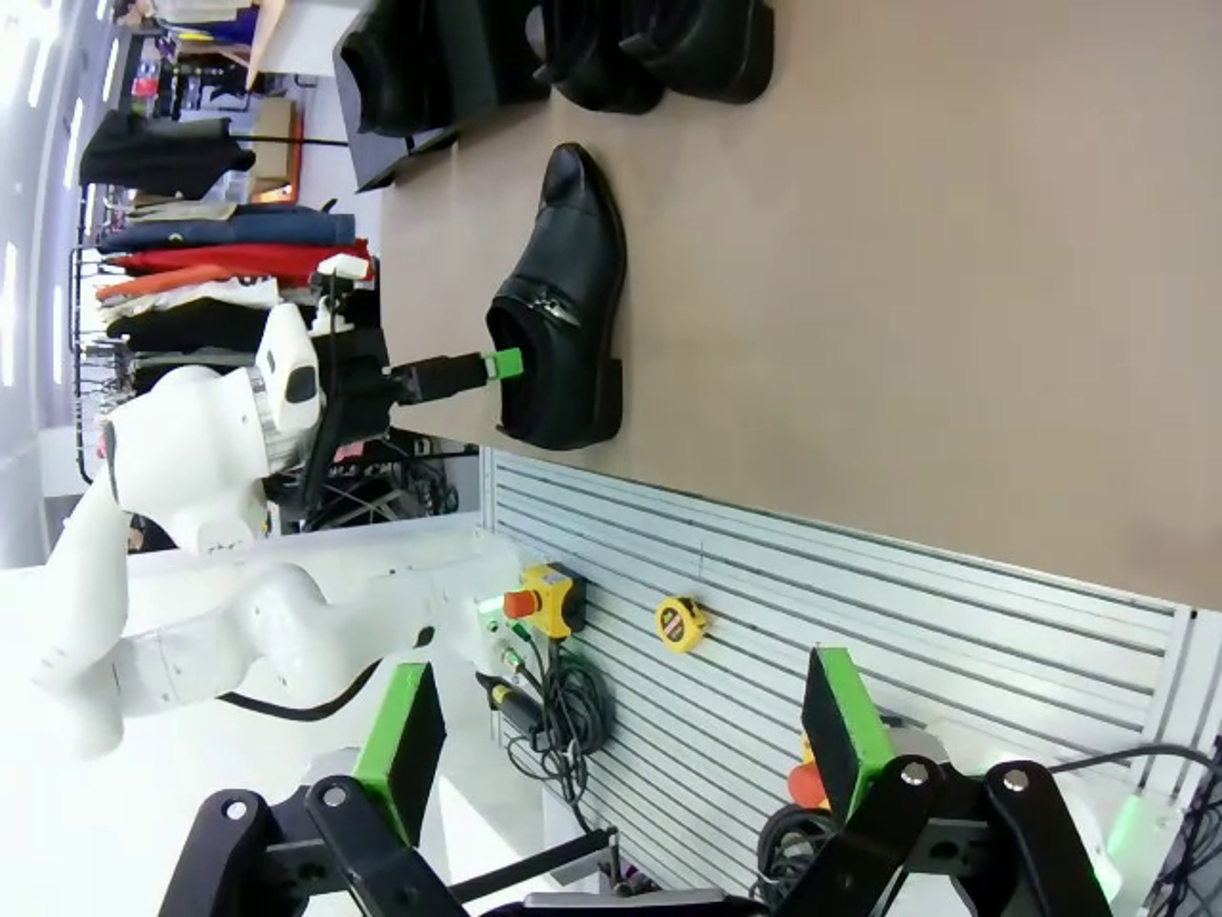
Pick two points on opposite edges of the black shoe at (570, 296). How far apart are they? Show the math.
True span: about 10.2 cm
Endpoints: (497, 295), (618, 298)
Span in the image = sqrt((618 - 497)^2 + (298 - 295)^2) = 121 px
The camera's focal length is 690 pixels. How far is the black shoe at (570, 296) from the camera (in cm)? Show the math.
Depth = focal length * true span / span in the image = 690 * 10.2 / 121 = 58.2 cm
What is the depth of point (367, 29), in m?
0.596
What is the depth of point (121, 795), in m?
1.035
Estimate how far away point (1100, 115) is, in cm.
25.7
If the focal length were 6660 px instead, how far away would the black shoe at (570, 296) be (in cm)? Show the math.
Depth = focal length * true span / span in the image = 6660 * 10.2 / 121 = 561.4 cm
